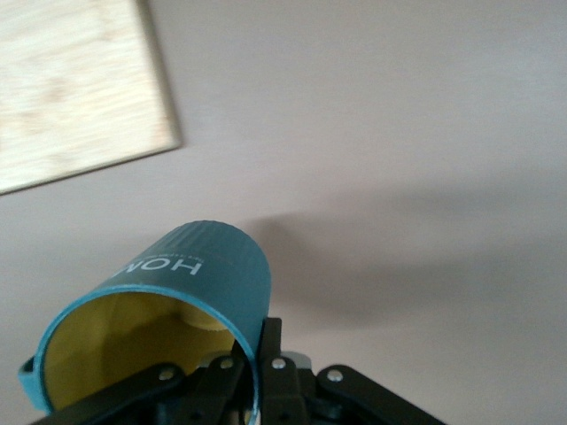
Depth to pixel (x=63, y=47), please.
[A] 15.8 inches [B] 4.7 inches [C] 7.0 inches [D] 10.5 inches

D

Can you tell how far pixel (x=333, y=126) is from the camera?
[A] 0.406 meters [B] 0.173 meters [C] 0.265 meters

C

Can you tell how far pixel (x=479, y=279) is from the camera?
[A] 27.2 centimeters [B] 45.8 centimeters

A

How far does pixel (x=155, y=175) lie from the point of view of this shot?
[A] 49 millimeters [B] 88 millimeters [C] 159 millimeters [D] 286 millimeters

D

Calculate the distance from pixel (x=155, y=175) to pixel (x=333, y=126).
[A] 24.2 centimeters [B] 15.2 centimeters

B

